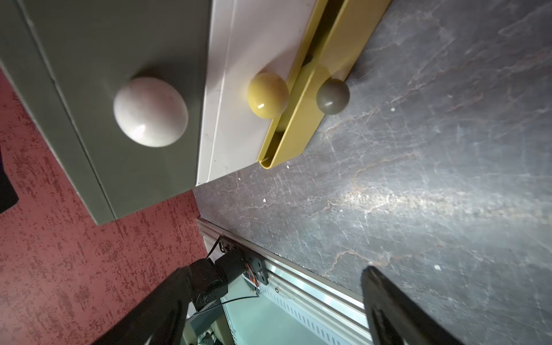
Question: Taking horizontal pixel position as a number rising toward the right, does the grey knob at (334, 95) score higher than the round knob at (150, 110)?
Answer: yes

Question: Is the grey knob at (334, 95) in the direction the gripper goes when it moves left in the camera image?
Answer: no

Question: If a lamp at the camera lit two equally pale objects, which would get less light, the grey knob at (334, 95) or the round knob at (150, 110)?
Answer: the grey knob

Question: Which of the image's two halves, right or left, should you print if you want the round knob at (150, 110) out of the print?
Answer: right

